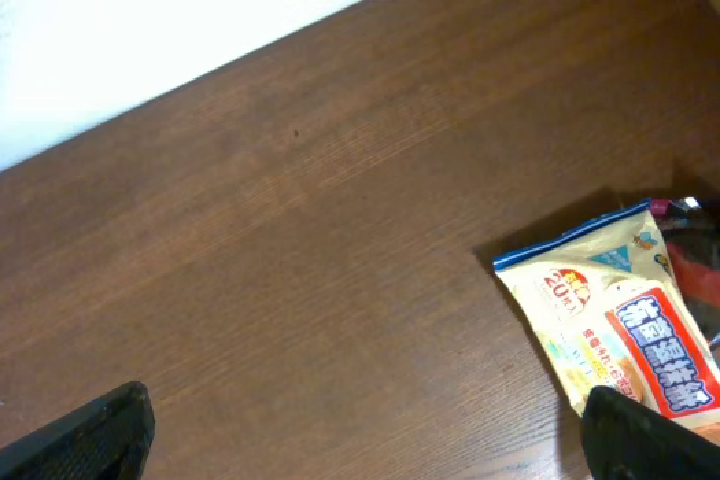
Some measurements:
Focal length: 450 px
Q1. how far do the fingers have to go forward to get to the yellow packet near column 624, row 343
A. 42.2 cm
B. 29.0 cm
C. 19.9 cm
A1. C

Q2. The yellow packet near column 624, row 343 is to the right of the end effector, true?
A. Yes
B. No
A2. A

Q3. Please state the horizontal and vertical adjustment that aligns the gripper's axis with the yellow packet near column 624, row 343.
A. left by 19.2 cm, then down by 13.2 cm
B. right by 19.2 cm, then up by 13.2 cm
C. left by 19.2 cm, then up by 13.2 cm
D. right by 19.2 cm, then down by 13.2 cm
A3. D

